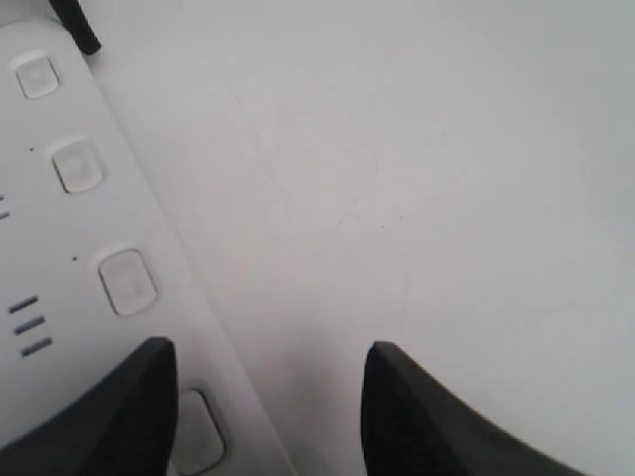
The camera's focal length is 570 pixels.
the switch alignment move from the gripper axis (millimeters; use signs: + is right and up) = -15, -4
